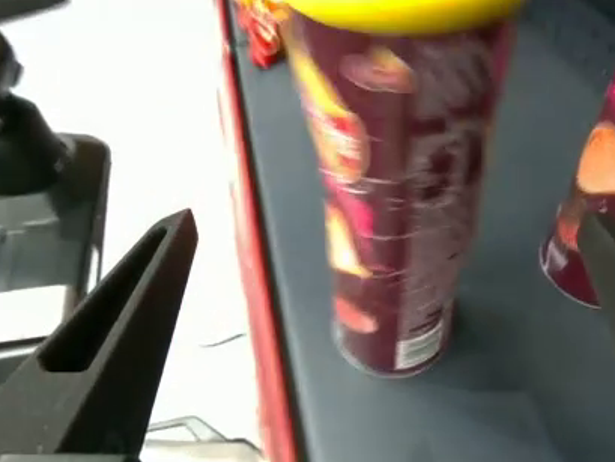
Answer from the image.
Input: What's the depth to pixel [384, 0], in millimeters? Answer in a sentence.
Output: The depth at pixel [384, 0] is 110 mm.
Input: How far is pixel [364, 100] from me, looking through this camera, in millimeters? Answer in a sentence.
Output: Seen from the camera, pixel [364, 100] lies at a depth of 133 mm.
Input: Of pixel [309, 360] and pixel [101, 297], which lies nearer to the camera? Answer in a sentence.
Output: Between pixel [309, 360] and pixel [101, 297], the one that comes first in depth is pixel [101, 297].
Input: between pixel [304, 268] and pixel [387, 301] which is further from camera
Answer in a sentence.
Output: Of pixel [304, 268] and pixel [387, 301], the one sitting further away is pixel [304, 268].
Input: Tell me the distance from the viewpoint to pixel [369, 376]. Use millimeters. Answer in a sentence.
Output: The distance between the lens and pixel [369, 376] is 275 mm.
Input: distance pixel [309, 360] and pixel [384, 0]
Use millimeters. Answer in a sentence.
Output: Measured point to point, pixel [309, 360] and pixel [384, 0] are 215 mm apart.
